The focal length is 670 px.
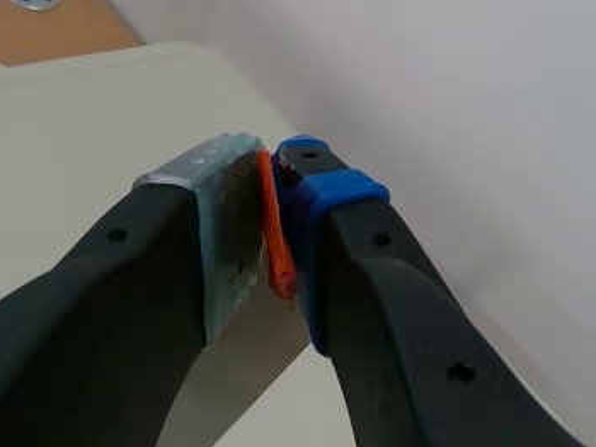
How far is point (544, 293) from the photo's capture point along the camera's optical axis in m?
0.675

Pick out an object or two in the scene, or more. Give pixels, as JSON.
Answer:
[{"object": "orange handle", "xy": [276, 254]}]

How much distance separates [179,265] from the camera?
10.0cm

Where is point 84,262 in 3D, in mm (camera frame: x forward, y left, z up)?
(84, 26, -5)

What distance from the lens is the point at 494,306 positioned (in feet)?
2.372

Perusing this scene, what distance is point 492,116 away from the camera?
64.0 cm

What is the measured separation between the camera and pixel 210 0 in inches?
33.21

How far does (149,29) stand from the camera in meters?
0.949

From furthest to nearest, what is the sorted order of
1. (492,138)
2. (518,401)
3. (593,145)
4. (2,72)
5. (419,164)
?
(419,164), (492,138), (593,145), (2,72), (518,401)

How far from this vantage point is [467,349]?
0.230 feet

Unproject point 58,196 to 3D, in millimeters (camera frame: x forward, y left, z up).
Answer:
(485, 170, 20)

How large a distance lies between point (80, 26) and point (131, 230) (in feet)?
3.097

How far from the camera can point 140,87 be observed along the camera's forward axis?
1.908 ft

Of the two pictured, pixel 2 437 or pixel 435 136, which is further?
pixel 435 136

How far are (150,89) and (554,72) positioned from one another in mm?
363

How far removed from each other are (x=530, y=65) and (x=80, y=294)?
59.1 cm

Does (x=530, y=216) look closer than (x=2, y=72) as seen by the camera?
No

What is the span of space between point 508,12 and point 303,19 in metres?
0.253
